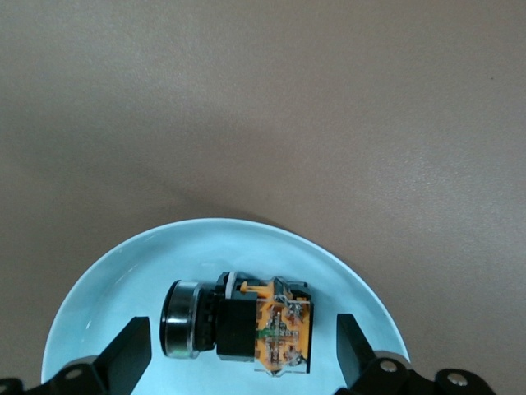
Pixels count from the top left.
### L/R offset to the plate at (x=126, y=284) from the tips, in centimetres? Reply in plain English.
Just about 6.4 cm left.

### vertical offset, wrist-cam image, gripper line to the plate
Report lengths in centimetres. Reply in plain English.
1.7 cm up in the wrist view.

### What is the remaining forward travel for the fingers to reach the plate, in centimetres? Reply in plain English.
0.7 cm.

